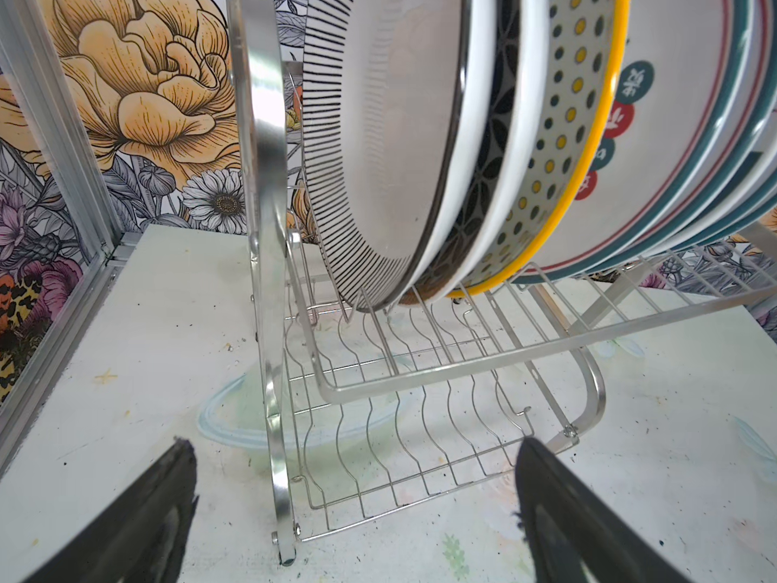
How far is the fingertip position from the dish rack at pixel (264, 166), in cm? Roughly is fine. 10
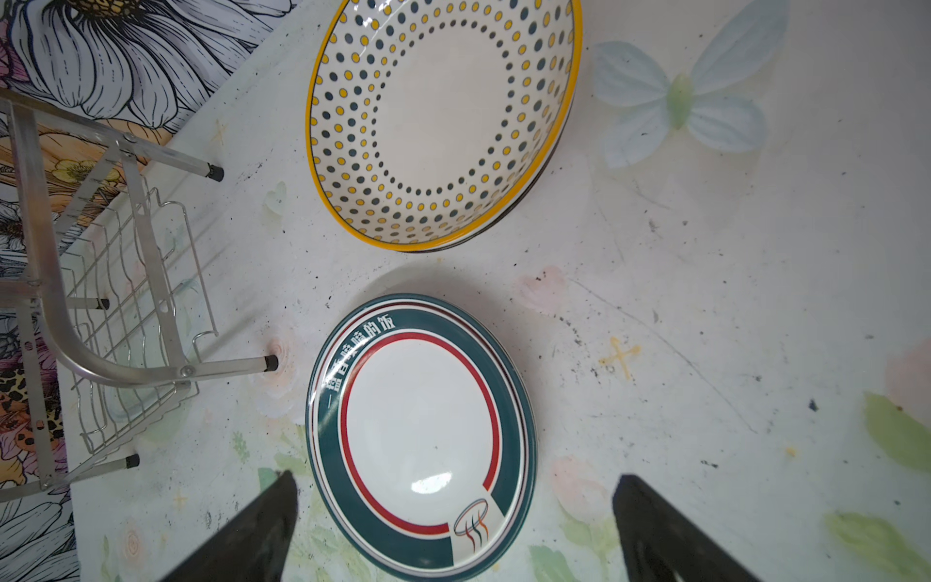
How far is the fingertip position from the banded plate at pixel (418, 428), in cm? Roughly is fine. 18
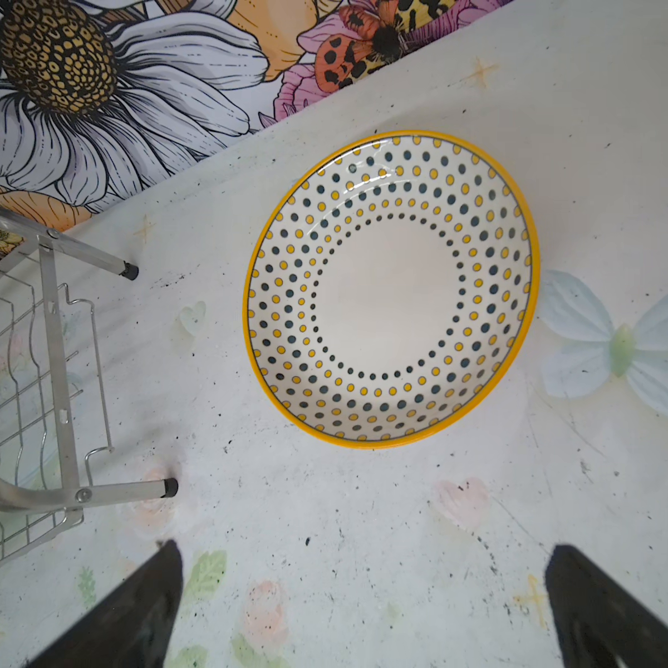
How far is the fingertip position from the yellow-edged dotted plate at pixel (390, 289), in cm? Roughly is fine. 20
